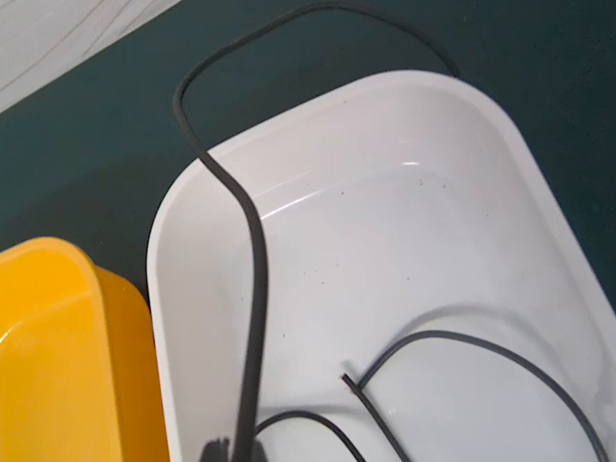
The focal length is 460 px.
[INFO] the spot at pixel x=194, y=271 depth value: 23.1 cm
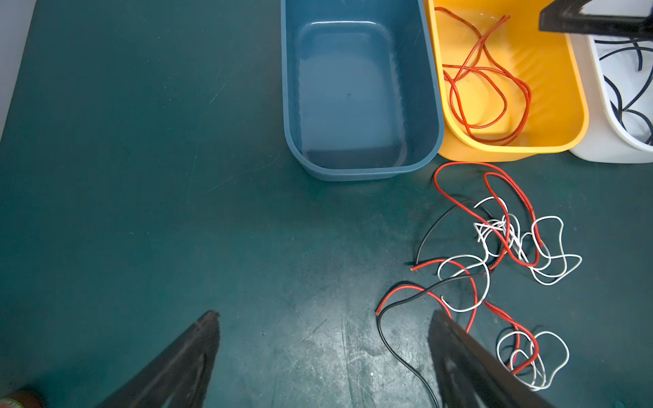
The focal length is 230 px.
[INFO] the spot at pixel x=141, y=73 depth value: 30.3 cm
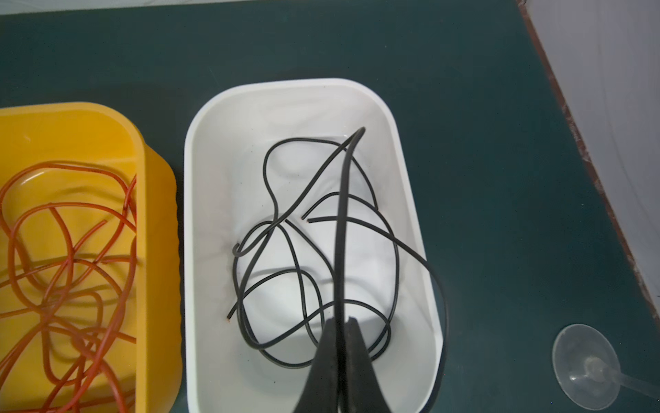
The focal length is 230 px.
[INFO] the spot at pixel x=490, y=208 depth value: 25.2 cm
